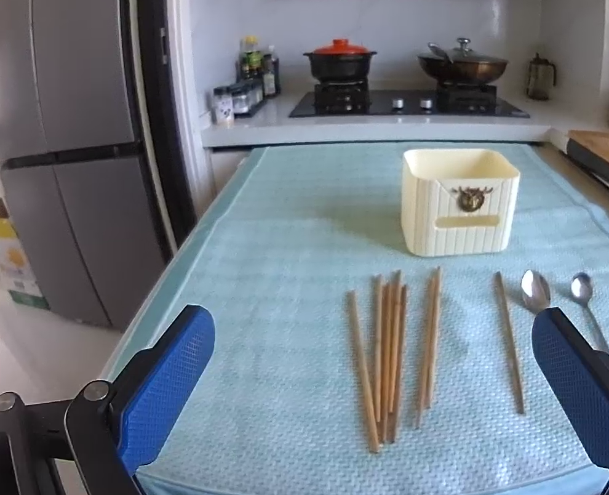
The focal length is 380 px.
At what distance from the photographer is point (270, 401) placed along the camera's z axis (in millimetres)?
361

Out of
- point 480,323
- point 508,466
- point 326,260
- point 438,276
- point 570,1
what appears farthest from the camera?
point 570,1

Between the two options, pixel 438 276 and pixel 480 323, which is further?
pixel 438 276

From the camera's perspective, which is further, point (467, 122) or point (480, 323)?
point (467, 122)

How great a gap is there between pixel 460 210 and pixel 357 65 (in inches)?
33.16

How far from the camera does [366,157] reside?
915 mm

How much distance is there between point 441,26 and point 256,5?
2.540ft

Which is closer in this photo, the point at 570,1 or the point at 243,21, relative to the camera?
the point at 570,1

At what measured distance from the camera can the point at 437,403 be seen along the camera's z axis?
0.33m

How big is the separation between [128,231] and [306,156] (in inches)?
26.99

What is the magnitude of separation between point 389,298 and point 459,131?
0.69 m

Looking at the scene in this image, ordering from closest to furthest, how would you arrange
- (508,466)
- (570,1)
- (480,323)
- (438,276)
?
(508,466) < (480,323) < (438,276) < (570,1)

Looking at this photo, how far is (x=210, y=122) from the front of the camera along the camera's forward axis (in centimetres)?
109.8

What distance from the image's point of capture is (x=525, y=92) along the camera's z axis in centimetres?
133.3

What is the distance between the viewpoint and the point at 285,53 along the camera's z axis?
4.655 feet

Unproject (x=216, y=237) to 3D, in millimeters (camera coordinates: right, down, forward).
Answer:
(-153, -14, 648)

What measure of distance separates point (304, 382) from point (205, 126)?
0.90 m

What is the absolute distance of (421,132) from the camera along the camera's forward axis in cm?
96.4

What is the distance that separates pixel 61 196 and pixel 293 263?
1.10 meters

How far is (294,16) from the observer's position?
133.4cm

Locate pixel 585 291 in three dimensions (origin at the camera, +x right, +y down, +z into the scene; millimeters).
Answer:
(363, 70, 400)

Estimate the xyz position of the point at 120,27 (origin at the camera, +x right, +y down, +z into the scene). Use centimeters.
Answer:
(-55.0, -58.4, 85.1)

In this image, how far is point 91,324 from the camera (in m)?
1.54
